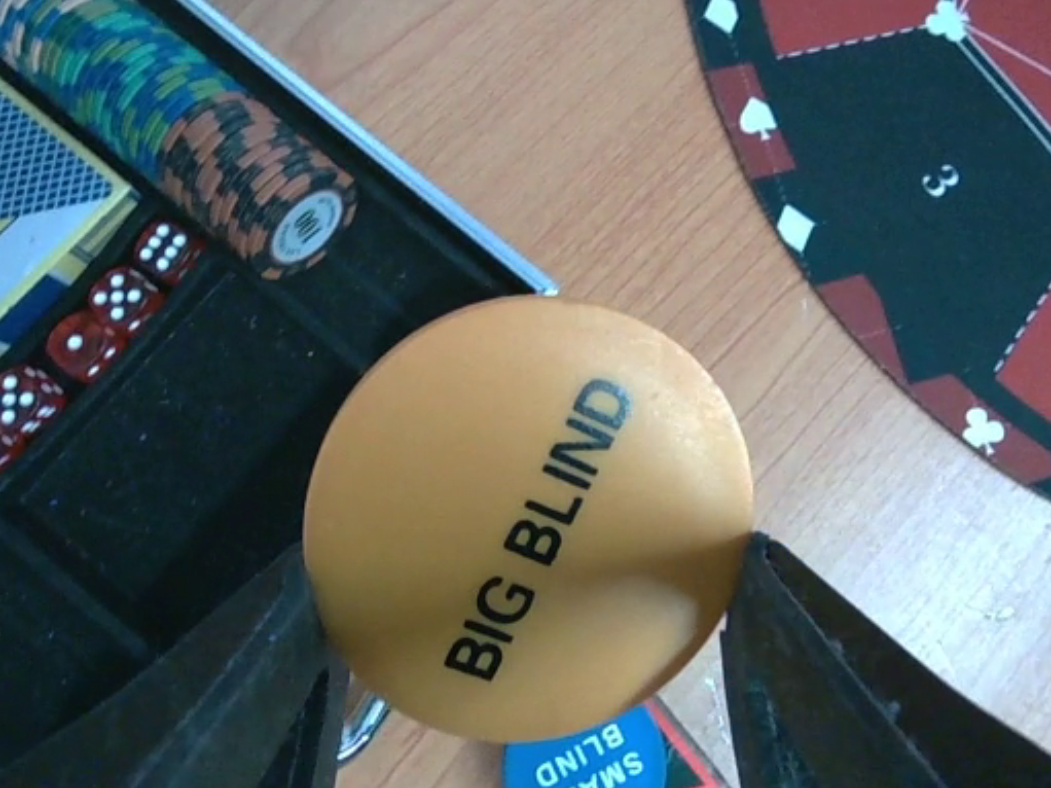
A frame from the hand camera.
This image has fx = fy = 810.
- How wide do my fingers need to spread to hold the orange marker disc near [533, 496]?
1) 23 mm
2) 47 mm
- 2
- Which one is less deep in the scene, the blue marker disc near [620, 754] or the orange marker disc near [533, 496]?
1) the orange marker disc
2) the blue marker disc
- 1
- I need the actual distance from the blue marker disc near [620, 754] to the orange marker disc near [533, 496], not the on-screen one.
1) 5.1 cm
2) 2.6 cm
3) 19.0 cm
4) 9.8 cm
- 3
